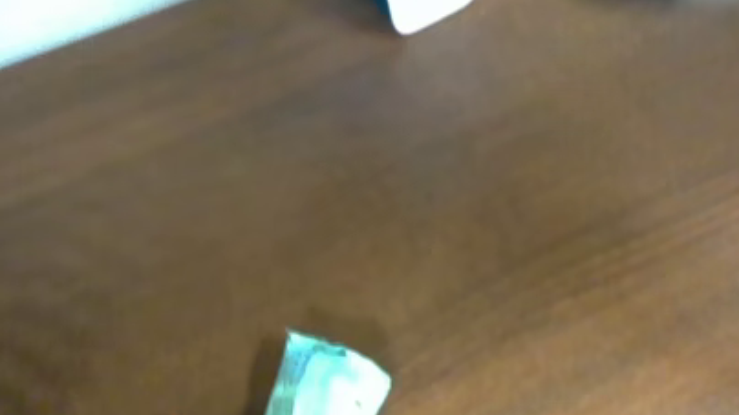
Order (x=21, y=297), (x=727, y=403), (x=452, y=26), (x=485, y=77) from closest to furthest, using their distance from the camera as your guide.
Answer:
(x=727, y=403)
(x=21, y=297)
(x=485, y=77)
(x=452, y=26)

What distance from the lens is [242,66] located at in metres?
0.53

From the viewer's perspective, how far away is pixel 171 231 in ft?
1.49

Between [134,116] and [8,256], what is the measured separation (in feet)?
0.47

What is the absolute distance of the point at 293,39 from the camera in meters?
0.54

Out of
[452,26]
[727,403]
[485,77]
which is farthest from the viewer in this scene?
[452,26]

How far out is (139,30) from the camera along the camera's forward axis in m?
0.57

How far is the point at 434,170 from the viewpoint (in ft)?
1.49

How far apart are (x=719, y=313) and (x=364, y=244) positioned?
247mm

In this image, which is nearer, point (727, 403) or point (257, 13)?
point (727, 403)

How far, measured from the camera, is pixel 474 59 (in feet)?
1.67

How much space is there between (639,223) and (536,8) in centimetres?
22.9

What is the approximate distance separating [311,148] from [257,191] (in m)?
0.05

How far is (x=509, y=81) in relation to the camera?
492mm

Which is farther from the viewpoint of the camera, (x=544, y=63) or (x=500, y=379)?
(x=544, y=63)

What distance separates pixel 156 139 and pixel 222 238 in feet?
0.37

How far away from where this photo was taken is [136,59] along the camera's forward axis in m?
0.55

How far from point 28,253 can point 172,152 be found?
0.415 feet

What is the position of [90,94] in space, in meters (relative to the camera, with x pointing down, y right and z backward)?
(-0.094, -0.233, -0.537)

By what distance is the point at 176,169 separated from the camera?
485 millimetres

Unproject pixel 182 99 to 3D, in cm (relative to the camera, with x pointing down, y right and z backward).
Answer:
(-8.9, -15.4, -52.2)

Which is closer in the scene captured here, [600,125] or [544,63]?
[600,125]

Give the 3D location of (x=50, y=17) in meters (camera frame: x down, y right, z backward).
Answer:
(-0.162, -0.272, -0.555)
